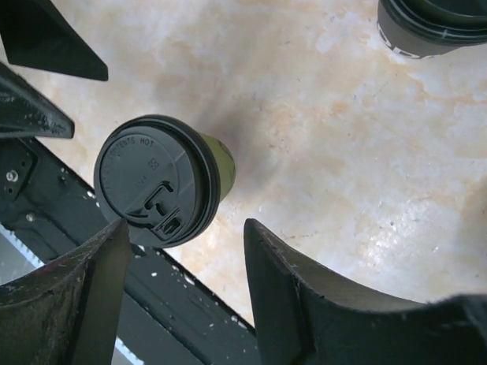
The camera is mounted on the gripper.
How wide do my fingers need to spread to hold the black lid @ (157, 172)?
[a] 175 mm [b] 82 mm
[b]
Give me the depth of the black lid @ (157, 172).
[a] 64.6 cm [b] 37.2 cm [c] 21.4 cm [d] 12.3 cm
[c]
